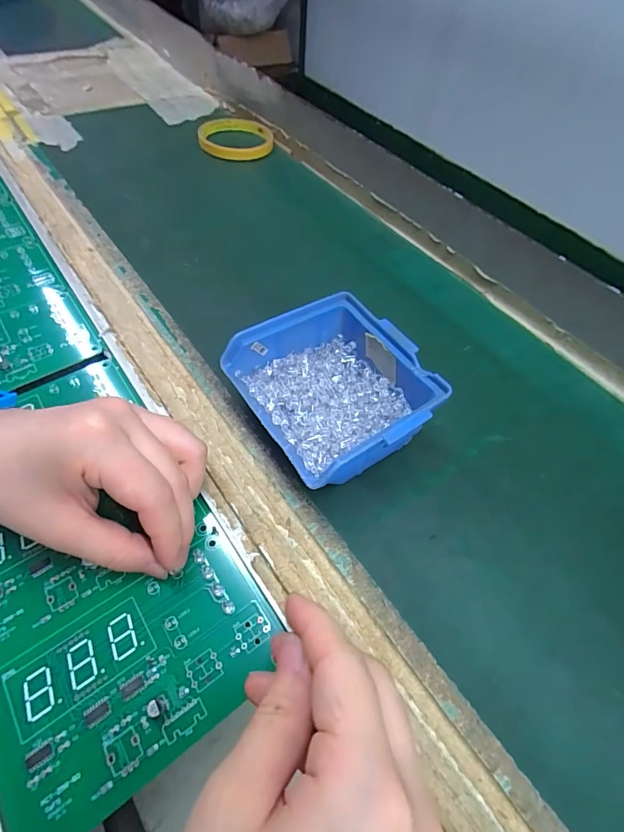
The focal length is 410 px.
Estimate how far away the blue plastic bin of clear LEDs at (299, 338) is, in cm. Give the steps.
Edge pixels: (289, 310), (393, 453)
True size: about 10.7 cm
Size in the image = sqrt((393 - 289)^2 + (453 - 310)^2) = 177 px
Distance from the camera = focal length * true size / size in the image = 410 * 10.7 / 177 = 24.8 cm
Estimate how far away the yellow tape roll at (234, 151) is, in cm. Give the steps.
Edge pixels: (197, 139), (274, 139)
True size: about 8.9 cm
Size in the image = 274 - 197 = 77 px
Distance from the camera = focal length * true size / size in the image = 410 * 8.9 / 77 = 47.4 cm
